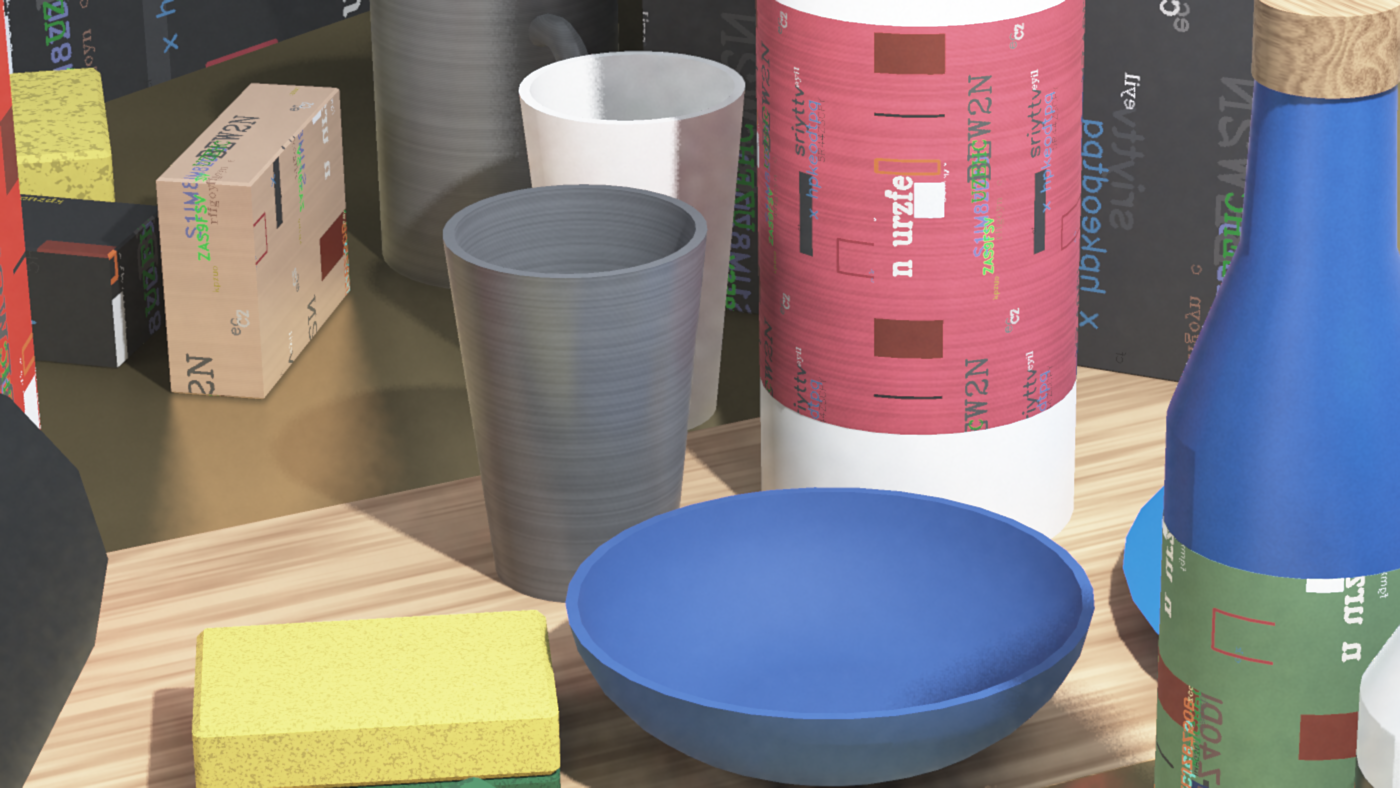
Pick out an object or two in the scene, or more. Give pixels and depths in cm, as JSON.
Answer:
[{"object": "bowl", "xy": [830, 630], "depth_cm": 105.6}, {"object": "cup", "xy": [575, 365], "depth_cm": 105.4}]

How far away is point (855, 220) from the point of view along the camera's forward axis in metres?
1.07

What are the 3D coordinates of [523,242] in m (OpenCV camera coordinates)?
(-0.048, -0.041, 1.103)

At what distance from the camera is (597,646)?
98.4cm

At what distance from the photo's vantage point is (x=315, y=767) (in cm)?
98.0

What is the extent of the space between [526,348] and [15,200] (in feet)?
0.46

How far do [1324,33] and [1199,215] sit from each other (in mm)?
396

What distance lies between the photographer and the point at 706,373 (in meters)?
1.19

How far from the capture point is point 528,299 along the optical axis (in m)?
1.05

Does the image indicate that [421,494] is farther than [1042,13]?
Yes

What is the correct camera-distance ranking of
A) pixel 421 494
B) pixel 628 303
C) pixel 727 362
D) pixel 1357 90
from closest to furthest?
1. pixel 1357 90
2. pixel 628 303
3. pixel 421 494
4. pixel 727 362

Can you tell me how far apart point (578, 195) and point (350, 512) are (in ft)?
0.39

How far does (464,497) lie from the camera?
1.15 m

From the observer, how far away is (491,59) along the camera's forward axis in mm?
1270

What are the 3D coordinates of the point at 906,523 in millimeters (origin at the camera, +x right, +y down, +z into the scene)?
(54, 34, 1062)

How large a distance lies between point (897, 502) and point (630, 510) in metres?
0.07

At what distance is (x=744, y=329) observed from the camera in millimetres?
1268
